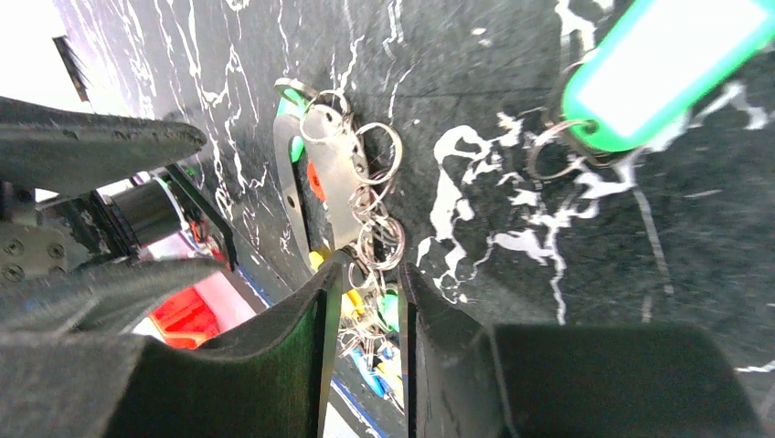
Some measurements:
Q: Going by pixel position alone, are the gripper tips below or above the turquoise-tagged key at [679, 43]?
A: below
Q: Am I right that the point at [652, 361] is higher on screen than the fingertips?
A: no
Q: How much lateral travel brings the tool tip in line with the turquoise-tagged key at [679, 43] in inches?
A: 2.5 in right
